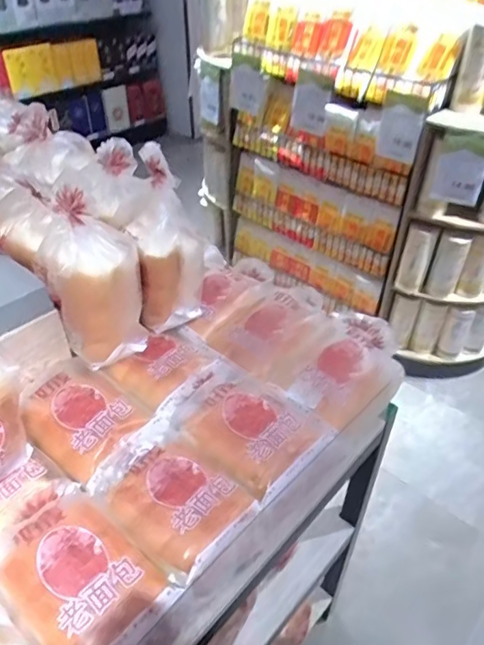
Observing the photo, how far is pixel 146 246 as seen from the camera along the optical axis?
0.752m

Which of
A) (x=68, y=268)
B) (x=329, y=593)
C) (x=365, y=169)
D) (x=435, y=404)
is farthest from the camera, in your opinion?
(x=435, y=404)

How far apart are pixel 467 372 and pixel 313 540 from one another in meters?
1.225

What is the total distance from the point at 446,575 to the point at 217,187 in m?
1.675

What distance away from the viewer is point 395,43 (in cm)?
162.1

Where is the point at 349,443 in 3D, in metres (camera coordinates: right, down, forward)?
(0.165, 0.185, 0.783)

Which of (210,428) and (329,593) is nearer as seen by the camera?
(210,428)

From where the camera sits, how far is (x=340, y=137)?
174.6 centimetres

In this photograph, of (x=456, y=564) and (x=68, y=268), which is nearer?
(x=68, y=268)

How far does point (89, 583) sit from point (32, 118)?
2.561 ft

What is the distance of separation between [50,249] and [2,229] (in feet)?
0.410

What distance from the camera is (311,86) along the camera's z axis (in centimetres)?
176.0

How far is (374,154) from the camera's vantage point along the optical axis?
171.3 cm

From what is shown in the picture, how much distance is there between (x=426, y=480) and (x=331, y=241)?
91.8 cm

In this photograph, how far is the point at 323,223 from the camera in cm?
196.4

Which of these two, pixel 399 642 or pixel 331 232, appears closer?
pixel 399 642

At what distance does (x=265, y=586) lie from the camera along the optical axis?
0.961m

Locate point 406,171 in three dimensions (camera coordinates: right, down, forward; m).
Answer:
(0.533, -0.491, 1.655)

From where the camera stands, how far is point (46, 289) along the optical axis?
2.364 feet

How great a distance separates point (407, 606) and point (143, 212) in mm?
1247

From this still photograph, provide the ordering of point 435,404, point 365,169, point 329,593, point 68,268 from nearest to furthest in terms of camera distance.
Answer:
point 68,268 → point 329,593 → point 365,169 → point 435,404

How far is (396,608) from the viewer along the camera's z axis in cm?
136.6

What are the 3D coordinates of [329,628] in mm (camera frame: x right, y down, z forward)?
(228, 794, 1326)
